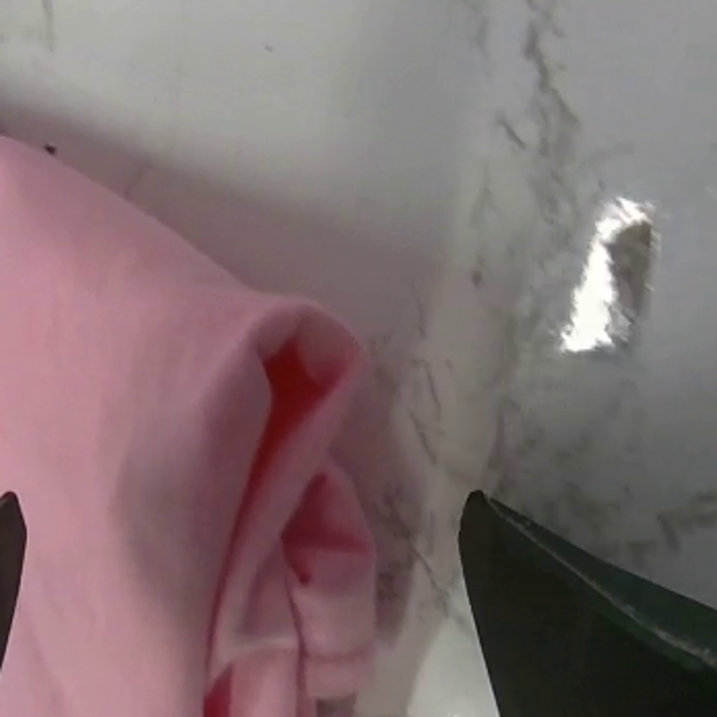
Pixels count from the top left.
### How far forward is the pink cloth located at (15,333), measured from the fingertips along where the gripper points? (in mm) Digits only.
54

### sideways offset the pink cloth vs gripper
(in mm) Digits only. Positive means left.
+53

